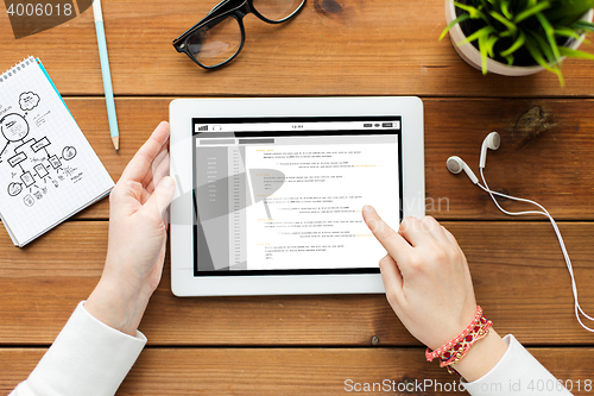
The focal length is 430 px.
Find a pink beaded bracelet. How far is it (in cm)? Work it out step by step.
Pixel: (461, 343)
Edges: (428, 360), (490, 320)
Span in the image = √((490 - 428)² + (360 - 320)²) = 74 px
True span ≈ 6.4 cm
Distance from the camera = focal length × true span / span in the image = 430 × 6.4 / 74 = 37.2 cm
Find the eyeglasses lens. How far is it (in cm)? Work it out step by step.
Pixel: (216, 42)
Edges: (193, 55), (240, 27)
Span in the image = √((240 - 193)² + (55 - 27)²) = 55 px
True span ≈ 5.5 cm
Distance from the camera = focal length × true span / span in the image = 430 × 5.5 / 55 = 43.0 cm
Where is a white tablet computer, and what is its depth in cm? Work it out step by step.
Pixel: (289, 190)
Edges: (172, 226), (422, 150)
Span in the image = √((422 - 172)² + (226 - 150)²) = 261 px
True span ≈ 24.7 cm
Distance from the camera = focal length × true span / span in the image = 430 × 24.7 / 261 = 40.7 cm
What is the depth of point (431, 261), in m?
0.37
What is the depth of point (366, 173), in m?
0.40
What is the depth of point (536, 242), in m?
0.43
